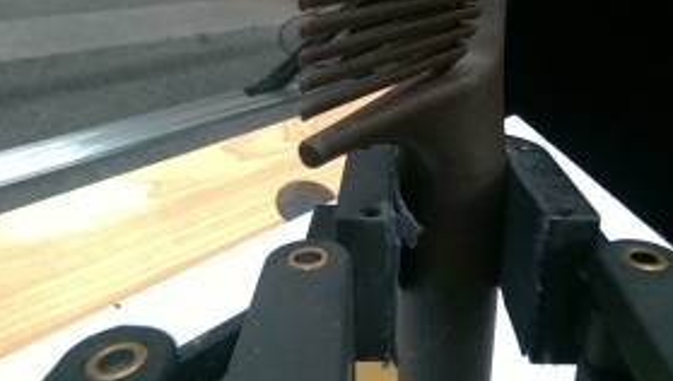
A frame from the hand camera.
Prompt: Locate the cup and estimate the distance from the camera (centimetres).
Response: cup not found

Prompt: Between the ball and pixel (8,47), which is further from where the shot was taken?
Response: not in frame

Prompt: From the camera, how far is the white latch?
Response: not in this picture

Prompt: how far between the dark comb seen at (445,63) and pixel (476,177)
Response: about 2.0 cm

